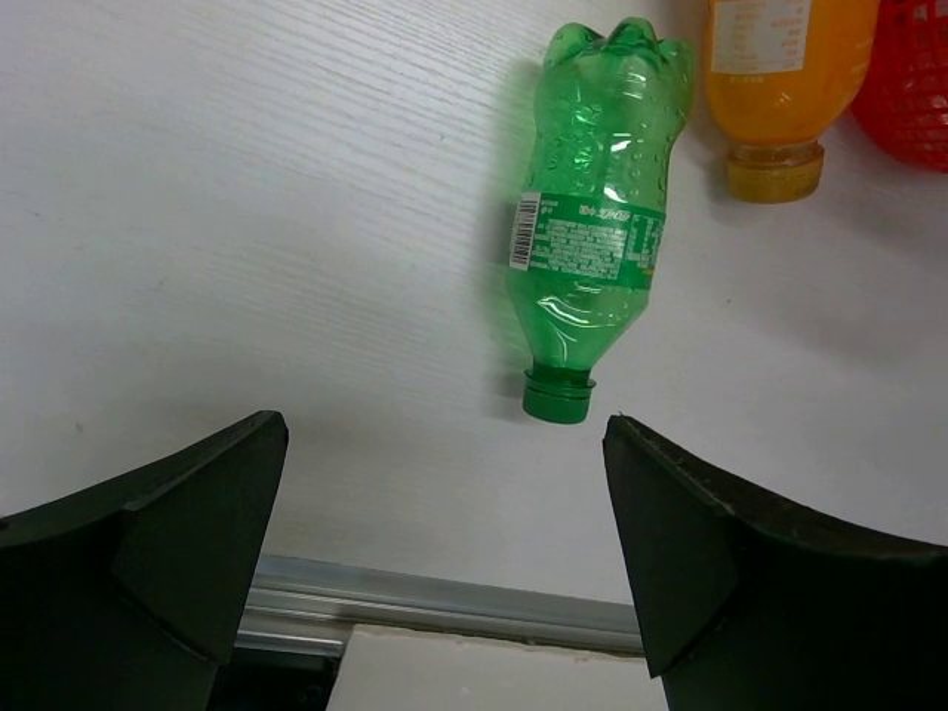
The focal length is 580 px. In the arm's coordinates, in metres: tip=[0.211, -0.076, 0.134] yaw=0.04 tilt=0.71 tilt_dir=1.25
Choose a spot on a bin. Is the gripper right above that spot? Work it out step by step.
Bin: at (911, 59)
Spot straight below the gripper: (376, 338)
Error right in the picture ≈ 0.227 m
Error up in the picture ≈ 0.119 m
Picture right, in the arm's axes = (cos(yaw), sin(yaw)) = (cos(0.04), sin(0.04)) = (0.999, 0.040)
Picture up, in the arm's axes = (-sin(yaw), cos(yaw)) = (-0.040, 0.999)
Move = error right * picture right + error up * picture up = 0.227 * (0.999, 0.040) + 0.119 * (-0.040, 0.999) = (0.222, 0.128) m
New position = tip + move = (0.211, -0.076) + (0.222, 0.128) = (0.433, 0.052) m
Length of the move = sqrt(0.222^2 + 0.128^2) = 0.256 m
Lined up (within 0.02 m)? 0.256 >= 0.02, so no
